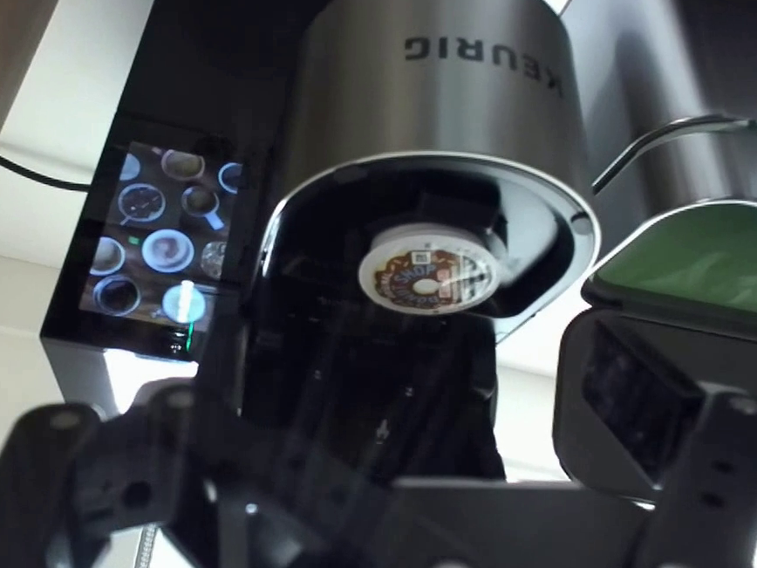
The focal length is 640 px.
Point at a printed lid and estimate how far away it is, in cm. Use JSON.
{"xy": [429, 270], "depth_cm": 22.7}
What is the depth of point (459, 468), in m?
0.25
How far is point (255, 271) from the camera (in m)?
0.26
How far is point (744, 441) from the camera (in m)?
0.10
